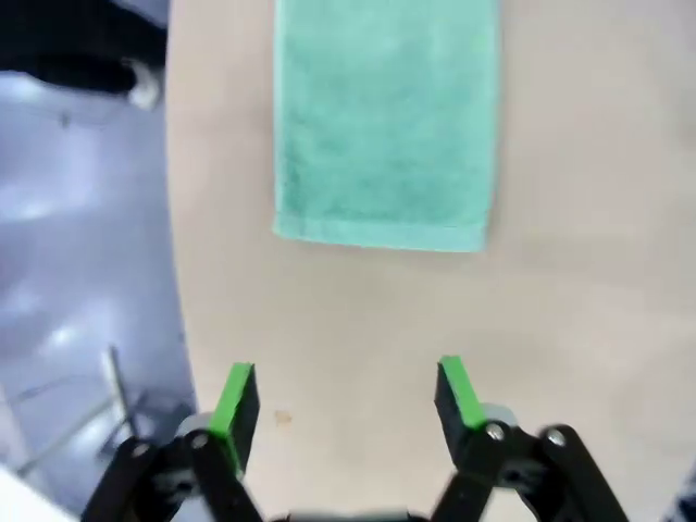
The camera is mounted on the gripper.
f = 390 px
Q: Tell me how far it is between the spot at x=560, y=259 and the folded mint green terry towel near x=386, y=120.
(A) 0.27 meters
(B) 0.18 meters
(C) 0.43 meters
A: B
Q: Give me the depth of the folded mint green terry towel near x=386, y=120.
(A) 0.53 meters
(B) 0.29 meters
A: B
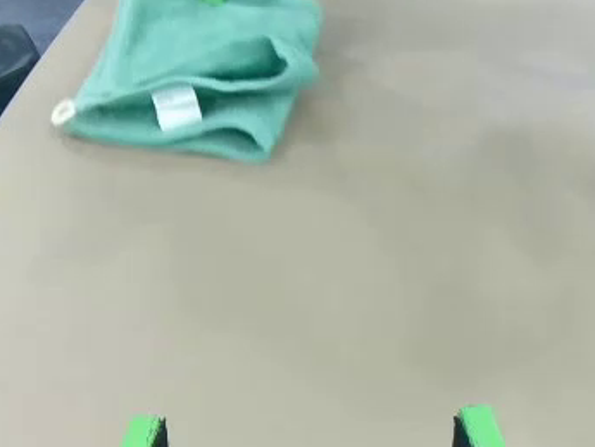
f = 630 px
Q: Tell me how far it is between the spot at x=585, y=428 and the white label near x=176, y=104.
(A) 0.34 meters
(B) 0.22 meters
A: A
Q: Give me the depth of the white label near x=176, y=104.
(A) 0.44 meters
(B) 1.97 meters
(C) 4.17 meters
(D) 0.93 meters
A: A
